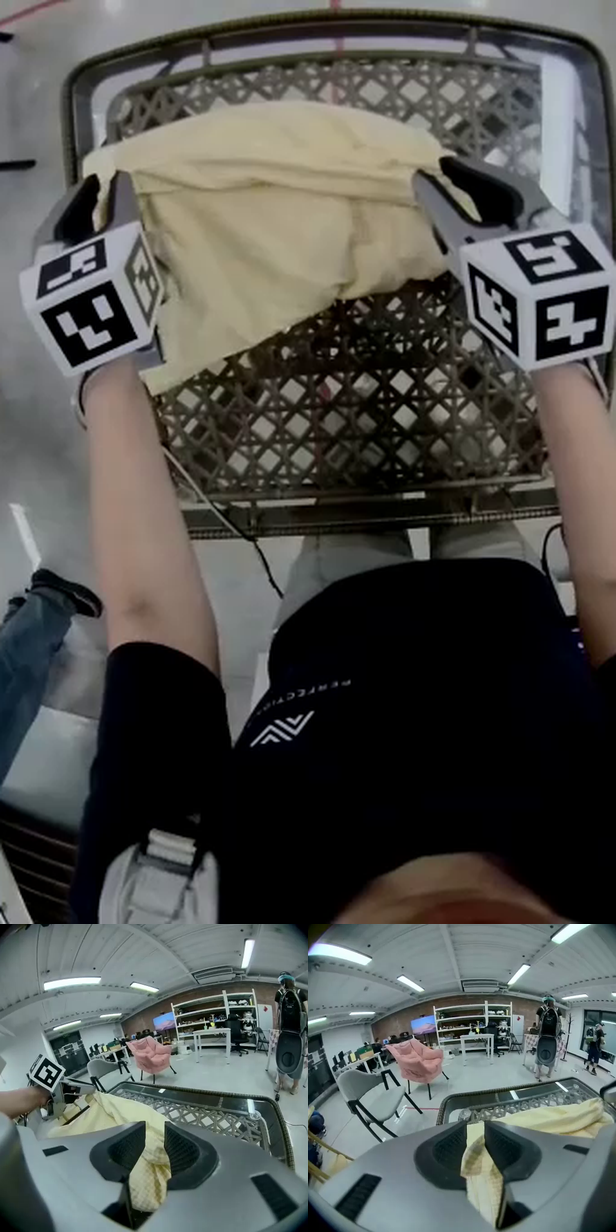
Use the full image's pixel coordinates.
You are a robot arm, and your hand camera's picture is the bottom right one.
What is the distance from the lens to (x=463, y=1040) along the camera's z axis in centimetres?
204.4

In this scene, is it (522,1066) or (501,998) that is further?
(501,998)

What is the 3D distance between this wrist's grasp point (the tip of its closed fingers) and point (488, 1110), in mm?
146

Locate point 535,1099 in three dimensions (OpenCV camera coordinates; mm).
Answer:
(232, 73, 229)

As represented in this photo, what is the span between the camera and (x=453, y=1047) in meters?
3.738

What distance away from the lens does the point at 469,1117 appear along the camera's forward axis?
0.226m

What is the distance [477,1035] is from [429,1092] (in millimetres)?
1642

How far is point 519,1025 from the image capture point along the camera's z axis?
9.319 feet

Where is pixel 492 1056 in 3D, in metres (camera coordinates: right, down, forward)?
(0.780, -0.574, 2.214)

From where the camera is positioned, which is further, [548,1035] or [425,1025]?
[425,1025]

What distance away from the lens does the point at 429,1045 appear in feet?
13.030

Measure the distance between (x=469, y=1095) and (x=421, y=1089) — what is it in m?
1.548

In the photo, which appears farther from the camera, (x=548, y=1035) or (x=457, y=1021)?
(x=457, y=1021)

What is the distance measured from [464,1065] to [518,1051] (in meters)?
2.336

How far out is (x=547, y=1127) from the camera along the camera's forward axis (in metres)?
0.120

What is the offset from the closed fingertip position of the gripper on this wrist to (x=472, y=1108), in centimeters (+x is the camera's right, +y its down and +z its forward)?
(0.7, 3.6, 14.1)

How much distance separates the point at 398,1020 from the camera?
3.579 metres

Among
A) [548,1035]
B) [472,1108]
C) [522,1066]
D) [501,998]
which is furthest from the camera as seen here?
[501,998]

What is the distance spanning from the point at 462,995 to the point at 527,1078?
4.034 metres

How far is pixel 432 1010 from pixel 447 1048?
1.880 meters

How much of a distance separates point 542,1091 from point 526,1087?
0.061 metres

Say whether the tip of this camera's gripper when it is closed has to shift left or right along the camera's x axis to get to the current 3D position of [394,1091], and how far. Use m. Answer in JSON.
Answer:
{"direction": "left", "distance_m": 0.691}

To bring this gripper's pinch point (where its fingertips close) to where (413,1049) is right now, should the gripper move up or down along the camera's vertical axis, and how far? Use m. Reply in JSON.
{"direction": "up", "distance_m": 0.558}

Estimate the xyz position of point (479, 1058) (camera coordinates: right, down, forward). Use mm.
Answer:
(546, -594, 2735)

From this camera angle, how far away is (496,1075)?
5.665 ft

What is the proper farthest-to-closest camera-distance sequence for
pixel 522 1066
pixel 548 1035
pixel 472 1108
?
pixel 522 1066, pixel 548 1035, pixel 472 1108

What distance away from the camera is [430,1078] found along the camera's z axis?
4.379 ft
